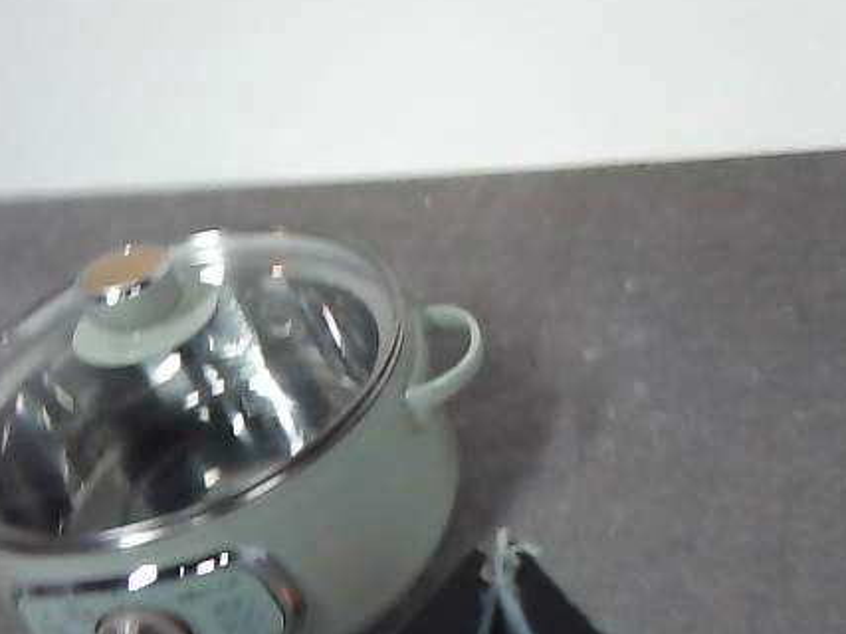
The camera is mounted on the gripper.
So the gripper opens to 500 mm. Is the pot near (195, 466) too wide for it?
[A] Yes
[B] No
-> B
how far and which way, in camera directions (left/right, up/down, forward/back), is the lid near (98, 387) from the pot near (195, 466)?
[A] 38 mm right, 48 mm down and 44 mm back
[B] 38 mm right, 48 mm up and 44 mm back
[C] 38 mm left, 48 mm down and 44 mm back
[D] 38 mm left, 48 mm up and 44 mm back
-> D
